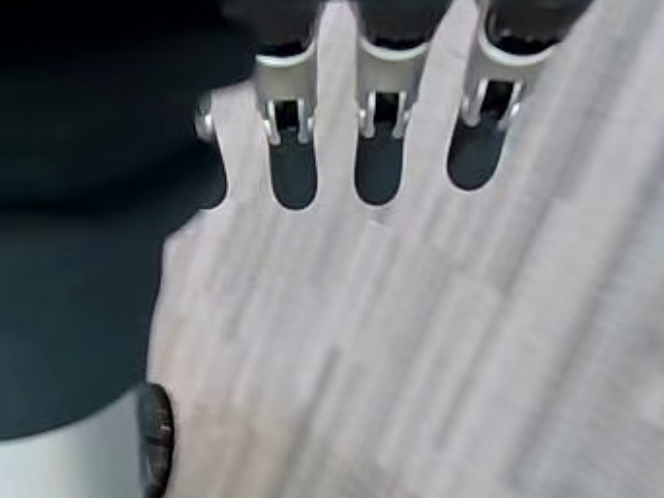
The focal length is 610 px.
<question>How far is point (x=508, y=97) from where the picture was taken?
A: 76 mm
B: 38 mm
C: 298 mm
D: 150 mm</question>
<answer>D</answer>
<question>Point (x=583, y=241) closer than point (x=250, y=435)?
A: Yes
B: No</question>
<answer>A</answer>
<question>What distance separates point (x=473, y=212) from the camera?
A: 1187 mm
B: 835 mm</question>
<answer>B</answer>
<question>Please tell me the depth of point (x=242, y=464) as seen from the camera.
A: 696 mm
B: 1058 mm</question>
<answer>B</answer>
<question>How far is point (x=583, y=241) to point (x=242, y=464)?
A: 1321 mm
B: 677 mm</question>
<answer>B</answer>
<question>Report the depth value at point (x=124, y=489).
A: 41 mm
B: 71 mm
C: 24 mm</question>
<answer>B</answer>
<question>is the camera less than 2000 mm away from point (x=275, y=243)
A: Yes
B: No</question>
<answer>A</answer>
